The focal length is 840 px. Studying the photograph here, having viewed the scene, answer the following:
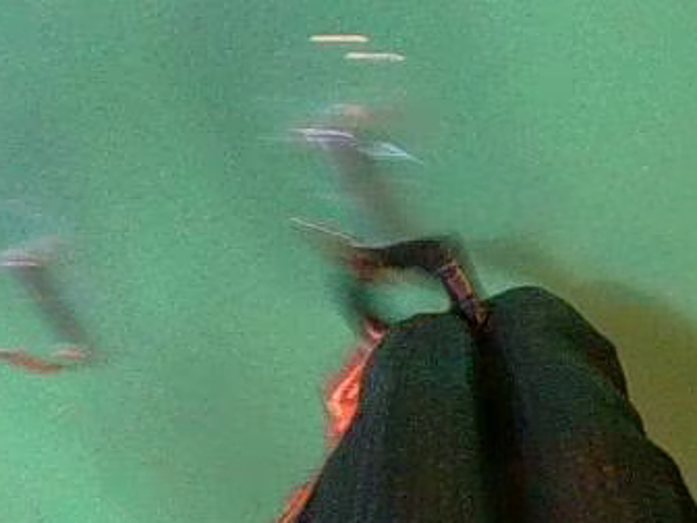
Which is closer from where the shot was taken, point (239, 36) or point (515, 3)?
point (515, 3)

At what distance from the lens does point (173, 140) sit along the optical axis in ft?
0.41

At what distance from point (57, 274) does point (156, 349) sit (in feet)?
0.08

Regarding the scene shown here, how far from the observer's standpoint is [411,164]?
103 mm

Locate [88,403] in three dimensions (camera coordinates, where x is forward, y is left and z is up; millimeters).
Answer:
(171, 51, -28)

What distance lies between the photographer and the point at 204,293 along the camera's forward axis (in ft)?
0.44

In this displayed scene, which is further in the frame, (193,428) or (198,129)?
(193,428)

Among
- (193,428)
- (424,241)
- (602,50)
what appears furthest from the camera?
(193,428)

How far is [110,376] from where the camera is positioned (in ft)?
0.53

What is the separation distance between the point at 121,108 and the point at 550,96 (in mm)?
68

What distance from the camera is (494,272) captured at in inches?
4.04

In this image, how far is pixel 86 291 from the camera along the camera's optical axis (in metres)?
0.15

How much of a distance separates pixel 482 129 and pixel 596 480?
0.04 meters

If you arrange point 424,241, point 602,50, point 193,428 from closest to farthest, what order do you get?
point 602,50 < point 424,241 < point 193,428

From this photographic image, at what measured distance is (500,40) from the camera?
9.2 cm

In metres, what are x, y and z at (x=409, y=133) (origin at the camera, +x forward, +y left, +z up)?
(0.102, -0.008, 0.016)

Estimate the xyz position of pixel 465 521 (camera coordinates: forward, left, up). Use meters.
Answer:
(0.063, -0.009, -0.020)

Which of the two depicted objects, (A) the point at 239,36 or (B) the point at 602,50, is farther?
(A) the point at 239,36

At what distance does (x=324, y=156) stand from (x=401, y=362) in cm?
3.4

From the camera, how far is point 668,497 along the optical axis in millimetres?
67

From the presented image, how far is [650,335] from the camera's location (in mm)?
95

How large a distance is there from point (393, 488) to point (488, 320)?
0.04 metres
